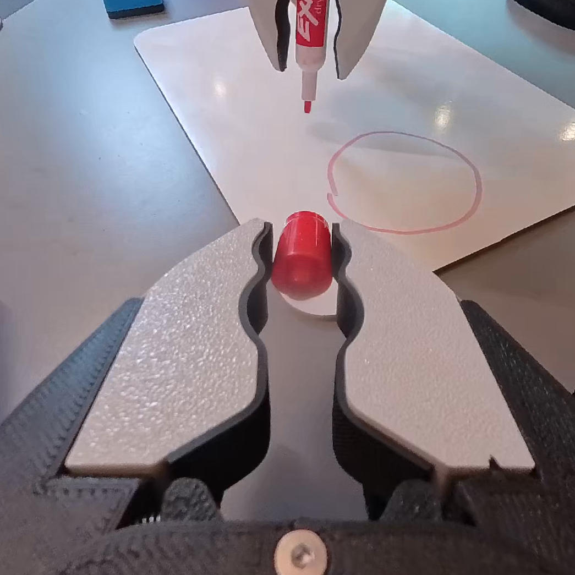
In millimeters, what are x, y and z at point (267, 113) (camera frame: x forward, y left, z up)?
(286, 13, 116)

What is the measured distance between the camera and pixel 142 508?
0.214 feet

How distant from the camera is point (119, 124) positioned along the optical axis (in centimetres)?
28.7

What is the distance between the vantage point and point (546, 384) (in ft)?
0.25

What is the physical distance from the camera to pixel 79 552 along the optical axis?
0.05 m

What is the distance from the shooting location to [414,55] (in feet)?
1.06

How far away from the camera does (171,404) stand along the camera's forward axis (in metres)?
0.07

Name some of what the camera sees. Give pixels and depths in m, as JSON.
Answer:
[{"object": "whiteboard", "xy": [519, 94], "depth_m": 0.286}]

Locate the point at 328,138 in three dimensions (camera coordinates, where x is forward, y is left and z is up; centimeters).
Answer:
(26.6, -2.5, 9.3)

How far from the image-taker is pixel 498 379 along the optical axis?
7.7 centimetres

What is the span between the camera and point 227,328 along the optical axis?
8.8 cm
